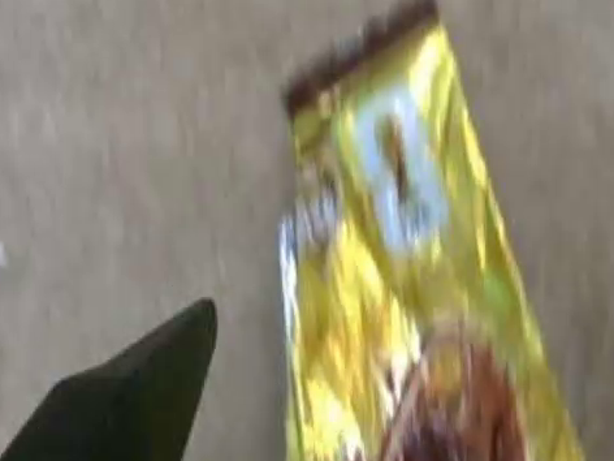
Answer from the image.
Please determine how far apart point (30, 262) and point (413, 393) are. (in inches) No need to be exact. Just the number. 4
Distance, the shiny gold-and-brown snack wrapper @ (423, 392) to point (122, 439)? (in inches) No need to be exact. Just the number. 3
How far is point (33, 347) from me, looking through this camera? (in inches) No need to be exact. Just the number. 7
